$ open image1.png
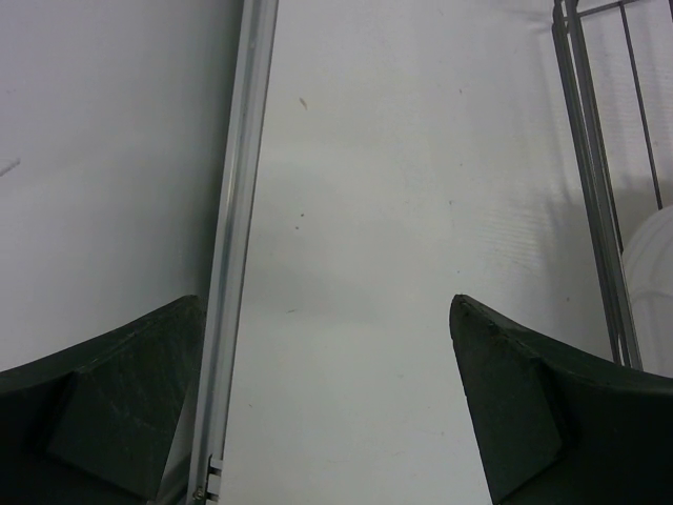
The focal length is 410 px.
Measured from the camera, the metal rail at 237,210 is 40.2 cm away.
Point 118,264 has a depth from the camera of 37.2 cm.
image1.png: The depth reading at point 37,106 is 27.7 cm.
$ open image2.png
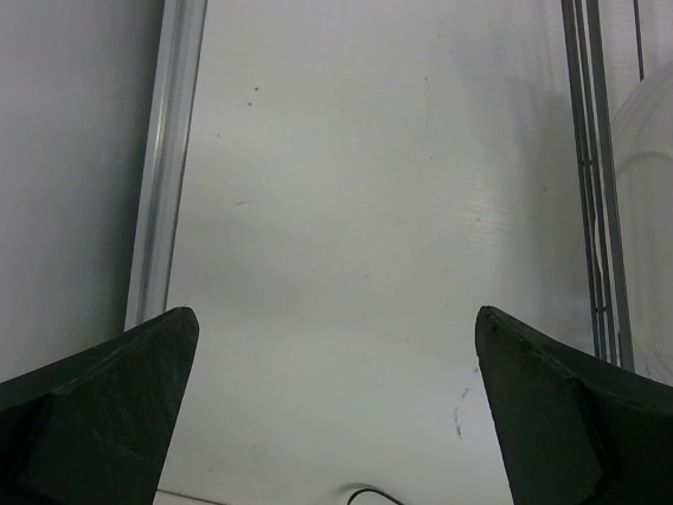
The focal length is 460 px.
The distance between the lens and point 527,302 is 35.7 cm.
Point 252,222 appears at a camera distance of 37.8 cm.
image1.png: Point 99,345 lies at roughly 9.6 cm from the camera.
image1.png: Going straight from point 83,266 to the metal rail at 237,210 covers 14.0 cm.
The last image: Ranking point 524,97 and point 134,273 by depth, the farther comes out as point 134,273.
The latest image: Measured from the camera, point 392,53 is 35.0 cm away.
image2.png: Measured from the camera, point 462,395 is 37.2 cm away.
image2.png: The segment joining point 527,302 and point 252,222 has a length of 22.6 cm.
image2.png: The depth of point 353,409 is 38.4 cm.
